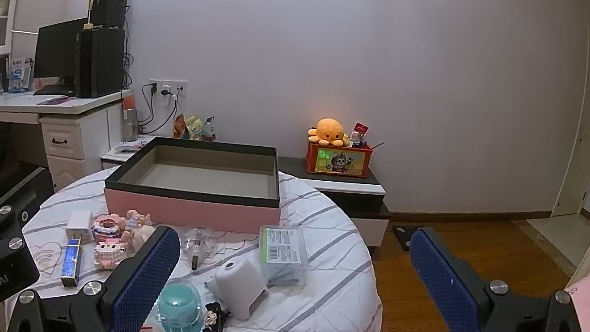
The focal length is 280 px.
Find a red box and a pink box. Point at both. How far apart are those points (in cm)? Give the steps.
Red box: pixel (334, 160), depth ~ 142.1 cm
Pink box: pixel (220, 187), depth ~ 51.3 cm
Offset across the image ~ 35.3 cm
Depth offset = 142.1 - 51.3 = 90.8 cm
Straight-line distance = sqrt(offset across the image**2 + depth offset**2) = sqrt(35.3**2 + 90.8**2) = 97.4 cm
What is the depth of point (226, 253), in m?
0.343
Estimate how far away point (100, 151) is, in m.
1.181
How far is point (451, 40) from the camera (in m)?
1.423
